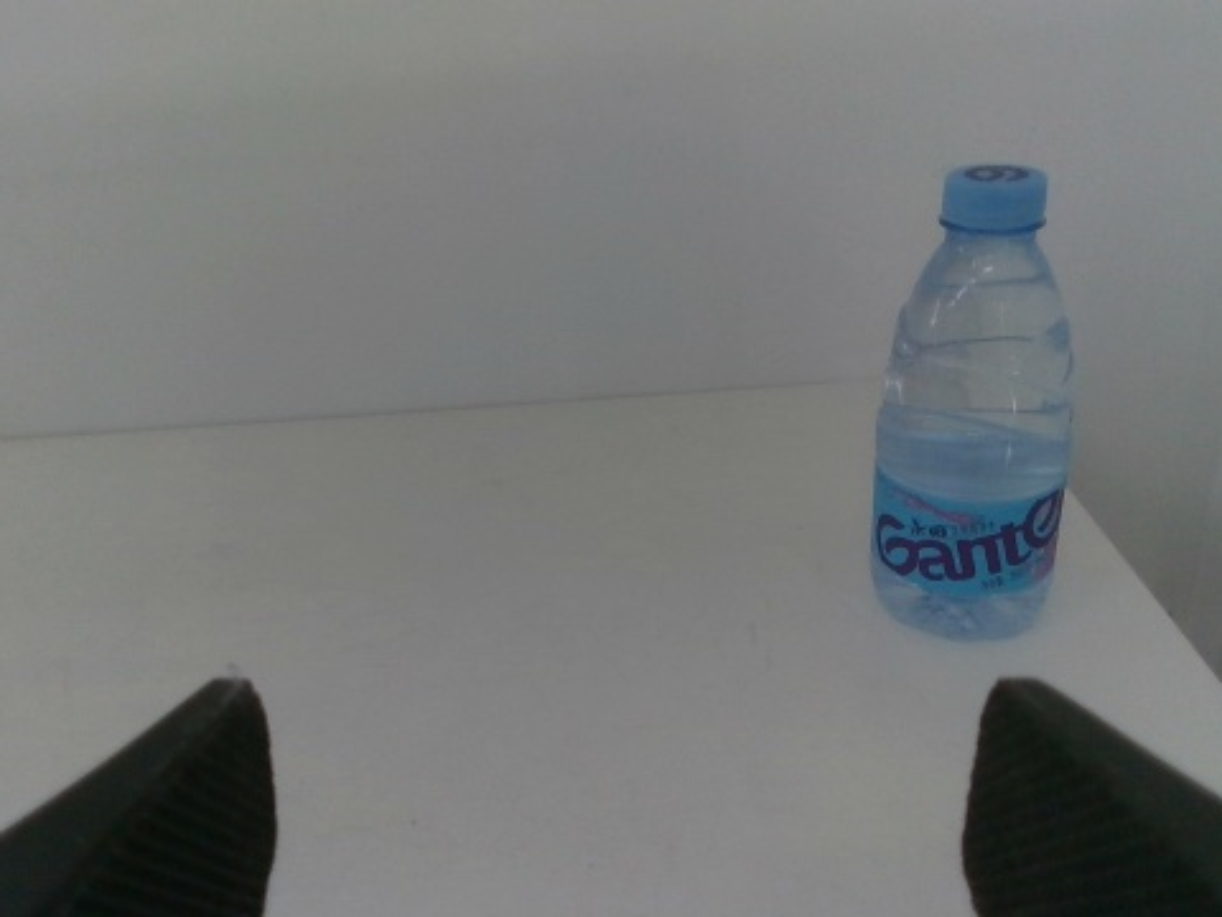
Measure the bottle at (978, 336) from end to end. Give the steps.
True size ≈ 15.9 cm
Endpoints: (964, 638), (986, 167)
Size in pixels = √((986 − 964)² + (638 − 167)²) = 472 px
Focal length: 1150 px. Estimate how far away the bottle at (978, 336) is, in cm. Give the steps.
Distance from the camera = focal length × true size / size in pixels = 1150 × 15.9 / 472 = 38.7 cm
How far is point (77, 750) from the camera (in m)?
0.395
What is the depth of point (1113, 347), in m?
0.609
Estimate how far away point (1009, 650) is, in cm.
40.2
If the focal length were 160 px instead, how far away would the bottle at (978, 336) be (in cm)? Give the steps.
Distance from the camera = focal length × true size / size in pixels = 160 × 15.9 / 472 = 5.4 cm
